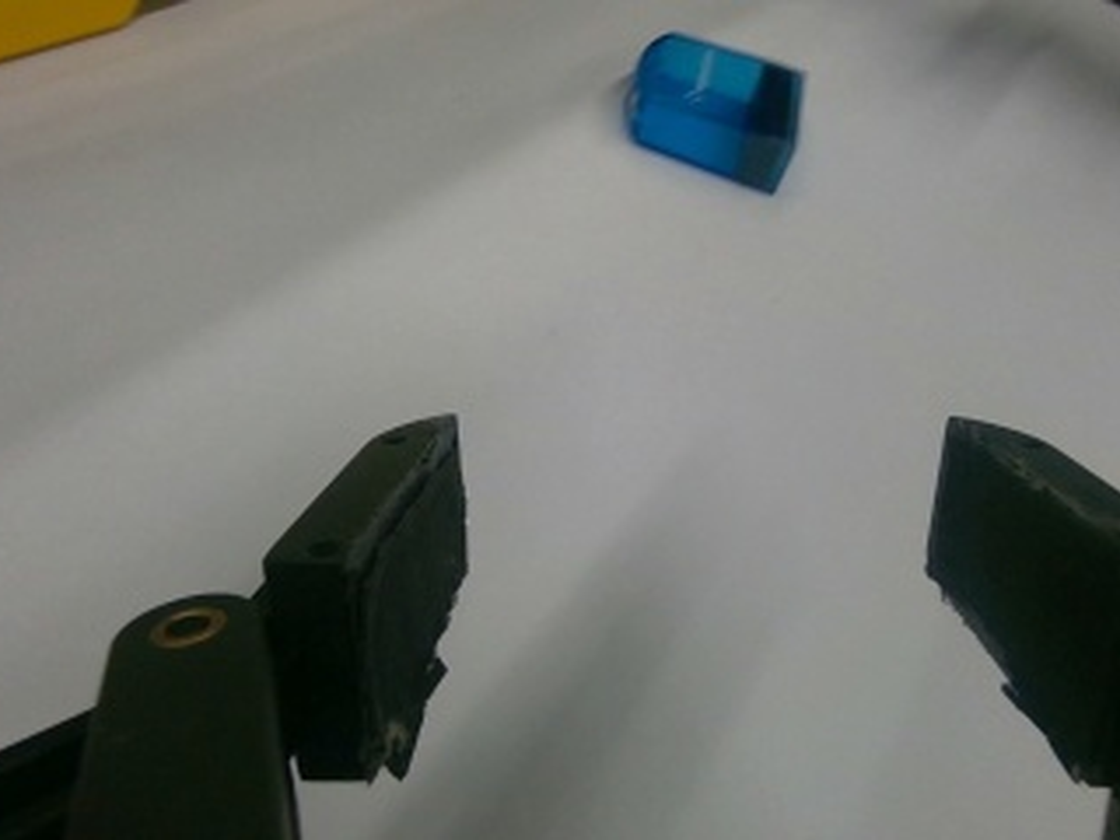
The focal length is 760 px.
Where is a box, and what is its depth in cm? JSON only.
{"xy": [719, 110], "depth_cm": 25.8}
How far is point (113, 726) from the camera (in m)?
0.055
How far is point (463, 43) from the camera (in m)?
0.275
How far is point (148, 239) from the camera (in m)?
0.195
